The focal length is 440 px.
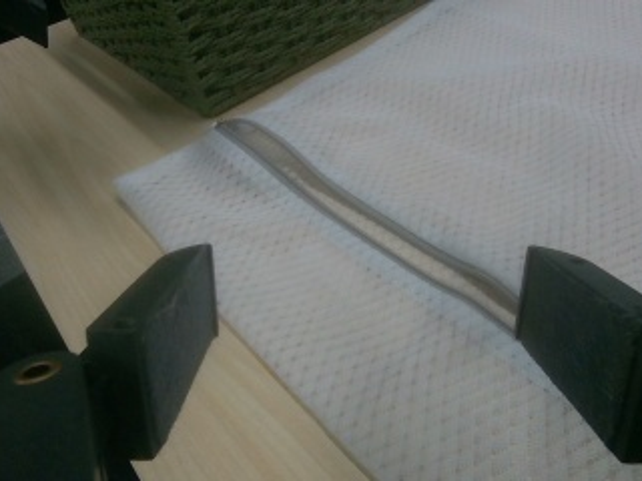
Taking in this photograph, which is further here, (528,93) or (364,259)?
(528,93)

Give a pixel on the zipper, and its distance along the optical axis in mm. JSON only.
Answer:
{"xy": [374, 225], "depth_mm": 231}

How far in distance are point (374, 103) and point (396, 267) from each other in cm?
14.2

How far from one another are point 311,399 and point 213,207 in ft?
0.421

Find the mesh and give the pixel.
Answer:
(552,121)

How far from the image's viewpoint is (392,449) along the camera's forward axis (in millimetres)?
159

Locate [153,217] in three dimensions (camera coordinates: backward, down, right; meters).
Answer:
(-0.254, -0.013, -0.097)

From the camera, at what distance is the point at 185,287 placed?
0.268 ft

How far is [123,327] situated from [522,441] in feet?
0.484

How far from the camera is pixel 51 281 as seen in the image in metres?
0.233

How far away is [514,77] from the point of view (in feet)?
0.991

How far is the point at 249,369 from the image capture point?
7.36 inches

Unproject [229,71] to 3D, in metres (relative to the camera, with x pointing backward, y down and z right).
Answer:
(-0.315, -0.122, -0.066)

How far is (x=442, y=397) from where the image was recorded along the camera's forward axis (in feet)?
0.553

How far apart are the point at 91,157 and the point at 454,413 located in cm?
28.5

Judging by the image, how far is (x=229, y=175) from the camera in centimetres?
27.0

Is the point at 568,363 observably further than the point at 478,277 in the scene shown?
No

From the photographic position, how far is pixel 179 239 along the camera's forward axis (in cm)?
24.0

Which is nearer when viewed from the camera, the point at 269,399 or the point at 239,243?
the point at 269,399
